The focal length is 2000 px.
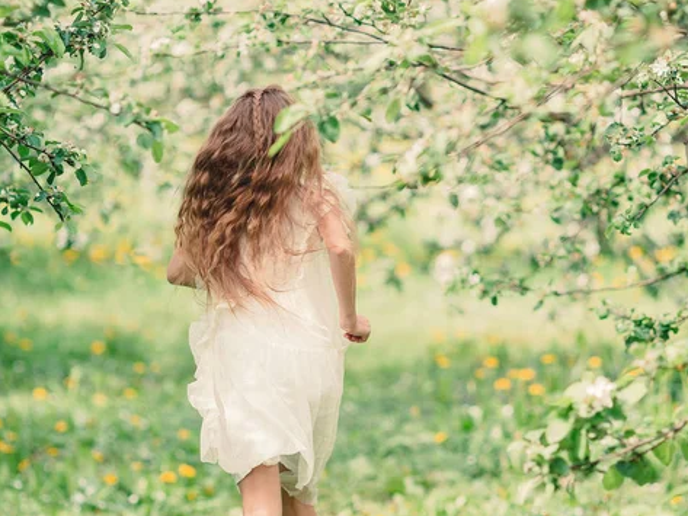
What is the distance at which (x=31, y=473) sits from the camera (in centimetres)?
851

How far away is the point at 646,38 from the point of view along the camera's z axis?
332 cm

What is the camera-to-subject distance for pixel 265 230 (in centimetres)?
559

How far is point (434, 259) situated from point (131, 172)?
9.12ft

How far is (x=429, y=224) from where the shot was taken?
19034 millimetres

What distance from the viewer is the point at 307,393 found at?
5673 millimetres

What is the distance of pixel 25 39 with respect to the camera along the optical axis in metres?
4.55

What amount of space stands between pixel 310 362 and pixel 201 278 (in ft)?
1.36

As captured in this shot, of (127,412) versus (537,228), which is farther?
(537,228)

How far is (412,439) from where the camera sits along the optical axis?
9512 mm

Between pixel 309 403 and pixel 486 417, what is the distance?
4194 millimetres

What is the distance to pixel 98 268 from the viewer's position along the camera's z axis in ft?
53.6

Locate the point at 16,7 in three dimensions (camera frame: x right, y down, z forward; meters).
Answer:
(-0.65, -0.50, 3.97)

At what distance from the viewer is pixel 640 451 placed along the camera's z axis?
4442 millimetres

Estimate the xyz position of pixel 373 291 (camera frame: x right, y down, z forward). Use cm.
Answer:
(23, 26, 1560)

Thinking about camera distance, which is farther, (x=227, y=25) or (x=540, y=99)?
(x=227, y=25)

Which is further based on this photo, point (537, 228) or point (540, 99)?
point (537, 228)

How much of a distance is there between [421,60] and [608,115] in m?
1.72

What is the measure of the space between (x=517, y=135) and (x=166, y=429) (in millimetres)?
2325

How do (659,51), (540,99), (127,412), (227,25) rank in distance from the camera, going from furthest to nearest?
(127,412) → (227,25) → (540,99) → (659,51)

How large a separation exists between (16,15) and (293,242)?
152 centimetres

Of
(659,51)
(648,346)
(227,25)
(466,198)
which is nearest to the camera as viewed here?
(659,51)

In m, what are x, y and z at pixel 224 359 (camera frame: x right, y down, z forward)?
(-0.34, 0.29, 5.69)
